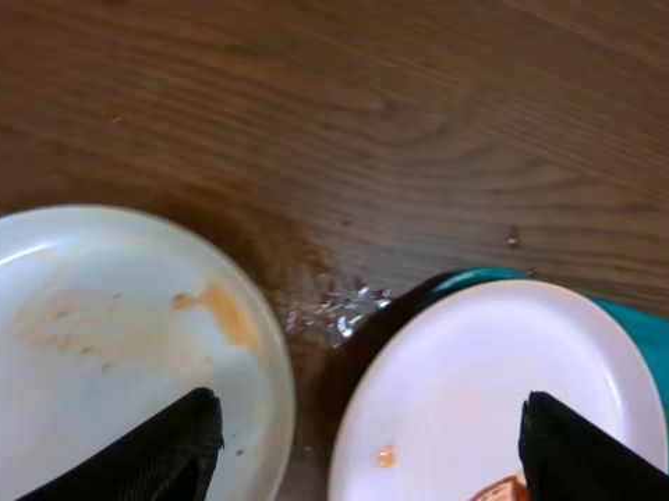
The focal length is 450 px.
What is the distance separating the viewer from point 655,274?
0.879 feet

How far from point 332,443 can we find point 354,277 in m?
0.087

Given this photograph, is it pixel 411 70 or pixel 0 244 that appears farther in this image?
pixel 411 70

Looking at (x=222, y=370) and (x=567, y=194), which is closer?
(x=222, y=370)

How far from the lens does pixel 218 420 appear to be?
0.098 m

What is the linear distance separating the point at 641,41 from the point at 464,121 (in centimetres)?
14.5

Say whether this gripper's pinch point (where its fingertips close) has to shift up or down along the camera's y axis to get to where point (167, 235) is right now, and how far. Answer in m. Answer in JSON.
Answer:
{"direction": "up", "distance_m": 0.041}

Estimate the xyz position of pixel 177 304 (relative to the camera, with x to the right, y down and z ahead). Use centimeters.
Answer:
(-7.6, 2.6, 22.7)

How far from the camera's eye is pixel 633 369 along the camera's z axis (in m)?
0.228

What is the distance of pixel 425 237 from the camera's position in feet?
0.826

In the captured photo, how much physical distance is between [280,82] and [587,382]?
9.18 inches

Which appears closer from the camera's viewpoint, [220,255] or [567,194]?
[220,255]

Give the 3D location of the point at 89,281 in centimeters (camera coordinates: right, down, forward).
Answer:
(-11.5, 1.5, 22.2)

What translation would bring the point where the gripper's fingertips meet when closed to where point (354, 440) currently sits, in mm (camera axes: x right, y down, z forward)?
(2, 51, 107)

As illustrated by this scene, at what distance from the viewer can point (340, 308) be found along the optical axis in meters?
0.242

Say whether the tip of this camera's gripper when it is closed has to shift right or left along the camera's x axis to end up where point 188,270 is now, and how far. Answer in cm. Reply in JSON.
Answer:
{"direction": "left", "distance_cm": 7.6}

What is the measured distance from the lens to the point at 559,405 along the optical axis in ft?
0.267

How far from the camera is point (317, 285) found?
242 mm

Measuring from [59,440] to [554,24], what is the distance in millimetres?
359

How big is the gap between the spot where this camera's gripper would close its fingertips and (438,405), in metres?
0.143

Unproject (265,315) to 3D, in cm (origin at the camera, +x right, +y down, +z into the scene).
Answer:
(-3.3, 3.1, 22.2)

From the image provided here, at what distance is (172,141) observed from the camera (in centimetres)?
24.0

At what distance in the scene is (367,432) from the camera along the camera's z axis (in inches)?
8.12

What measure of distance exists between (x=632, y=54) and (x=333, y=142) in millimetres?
211

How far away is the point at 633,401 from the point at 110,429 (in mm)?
267
